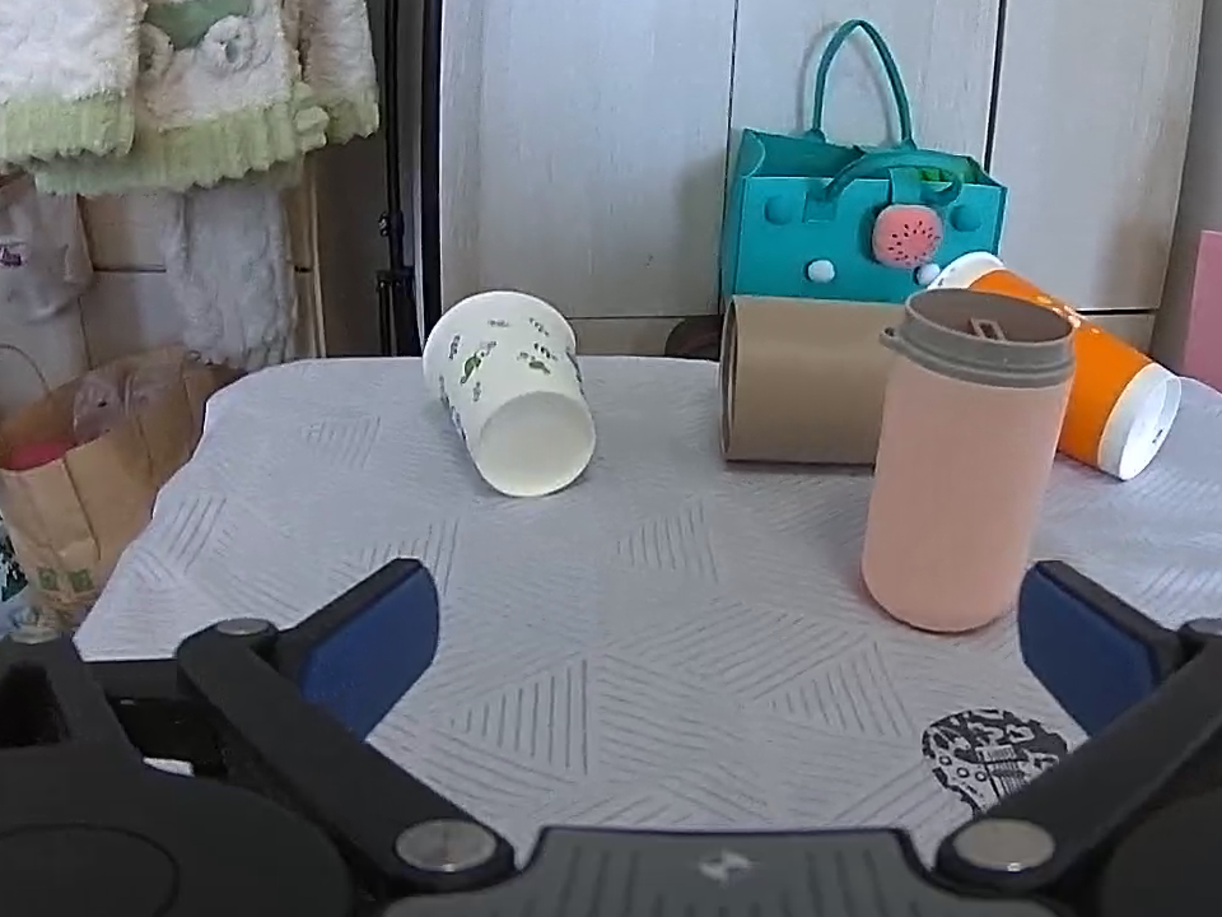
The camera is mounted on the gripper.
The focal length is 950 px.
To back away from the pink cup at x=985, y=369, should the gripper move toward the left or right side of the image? left
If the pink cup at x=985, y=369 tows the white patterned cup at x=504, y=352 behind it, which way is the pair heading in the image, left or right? right
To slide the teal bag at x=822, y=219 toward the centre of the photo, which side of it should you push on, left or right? right
